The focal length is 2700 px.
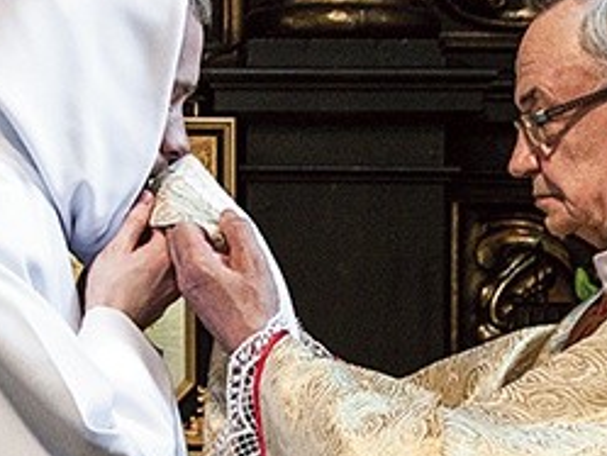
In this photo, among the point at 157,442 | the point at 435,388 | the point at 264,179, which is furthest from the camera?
the point at 264,179

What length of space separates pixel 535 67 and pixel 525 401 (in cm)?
50

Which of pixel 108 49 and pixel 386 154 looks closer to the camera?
pixel 108 49

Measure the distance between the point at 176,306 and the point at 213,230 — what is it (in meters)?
1.70

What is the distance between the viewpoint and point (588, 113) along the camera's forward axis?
10.8 ft

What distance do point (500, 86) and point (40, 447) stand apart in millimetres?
2563

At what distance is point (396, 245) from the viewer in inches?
198

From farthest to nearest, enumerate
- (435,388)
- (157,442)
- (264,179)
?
1. (264,179)
2. (435,388)
3. (157,442)

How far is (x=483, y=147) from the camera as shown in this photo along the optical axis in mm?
5270

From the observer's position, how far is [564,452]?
2.94m

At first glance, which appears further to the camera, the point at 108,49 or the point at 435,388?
the point at 435,388

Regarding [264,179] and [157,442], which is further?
[264,179]

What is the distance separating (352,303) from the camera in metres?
5.00

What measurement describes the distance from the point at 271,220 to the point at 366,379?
1934 mm

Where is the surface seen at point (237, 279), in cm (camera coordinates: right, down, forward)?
(-8, 6, 309)

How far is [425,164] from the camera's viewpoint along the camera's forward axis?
5.04 meters

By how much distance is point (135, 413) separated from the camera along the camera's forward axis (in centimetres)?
288

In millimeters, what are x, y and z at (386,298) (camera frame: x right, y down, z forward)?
(154, 131, 5009)

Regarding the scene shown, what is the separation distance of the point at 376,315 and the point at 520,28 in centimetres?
79

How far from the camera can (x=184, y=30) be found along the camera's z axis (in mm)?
3026

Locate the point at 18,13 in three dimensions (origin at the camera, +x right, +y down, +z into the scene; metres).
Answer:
(-0.31, -0.23, 2.93)

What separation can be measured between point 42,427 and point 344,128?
7.74 feet

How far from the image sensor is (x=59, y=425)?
2.73m
